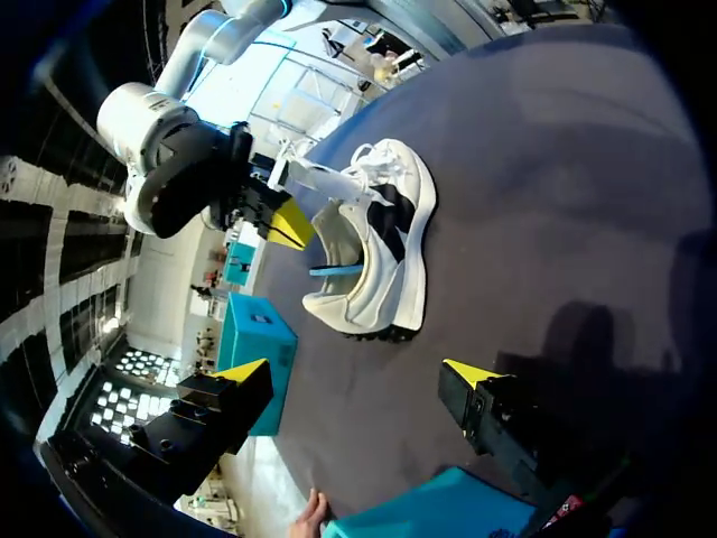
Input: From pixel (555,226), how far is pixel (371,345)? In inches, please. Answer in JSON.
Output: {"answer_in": 10.4}
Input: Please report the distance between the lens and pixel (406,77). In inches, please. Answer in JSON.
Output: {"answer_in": 64.9}
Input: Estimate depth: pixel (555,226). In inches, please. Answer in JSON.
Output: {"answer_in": 6.0}
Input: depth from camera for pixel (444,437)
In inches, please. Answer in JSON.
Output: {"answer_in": 7.3}
